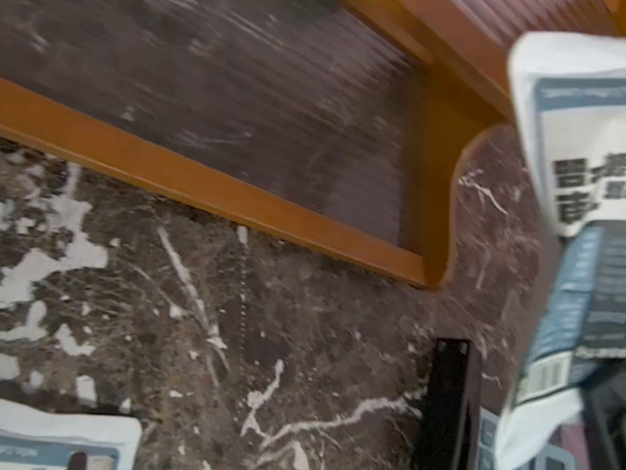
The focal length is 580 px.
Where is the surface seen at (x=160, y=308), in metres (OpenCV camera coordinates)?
(-0.080, 0.034, 0.296)

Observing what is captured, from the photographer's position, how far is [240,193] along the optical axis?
31.1 cm

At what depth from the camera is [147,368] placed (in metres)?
0.29

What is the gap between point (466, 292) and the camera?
533mm

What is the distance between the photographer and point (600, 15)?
14.60 inches

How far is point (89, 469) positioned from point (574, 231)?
0.21 meters

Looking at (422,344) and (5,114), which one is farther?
(422,344)

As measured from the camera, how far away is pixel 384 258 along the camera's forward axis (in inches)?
15.93

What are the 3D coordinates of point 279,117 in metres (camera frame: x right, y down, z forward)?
(-0.023, -0.072, 0.367)

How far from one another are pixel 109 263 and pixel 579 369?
0.663ft

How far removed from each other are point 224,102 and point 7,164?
0.13 m

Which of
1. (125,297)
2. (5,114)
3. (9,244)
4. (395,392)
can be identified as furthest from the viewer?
(395,392)

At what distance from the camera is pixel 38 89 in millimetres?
251

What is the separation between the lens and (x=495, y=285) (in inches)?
22.71

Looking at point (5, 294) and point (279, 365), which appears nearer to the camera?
point (5, 294)

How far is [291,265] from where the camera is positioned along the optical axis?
0.37 metres

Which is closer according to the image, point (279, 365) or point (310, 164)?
point (279, 365)

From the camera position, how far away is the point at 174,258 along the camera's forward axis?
0.30 m

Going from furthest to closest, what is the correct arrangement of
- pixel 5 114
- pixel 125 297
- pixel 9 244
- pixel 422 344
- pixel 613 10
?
pixel 422 344 > pixel 613 10 > pixel 125 297 > pixel 9 244 > pixel 5 114

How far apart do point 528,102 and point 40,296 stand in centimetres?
20.9

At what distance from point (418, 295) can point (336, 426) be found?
0.13 meters

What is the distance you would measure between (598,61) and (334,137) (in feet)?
0.83

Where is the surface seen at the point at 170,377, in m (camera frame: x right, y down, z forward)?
(-0.075, 0.067, 0.299)
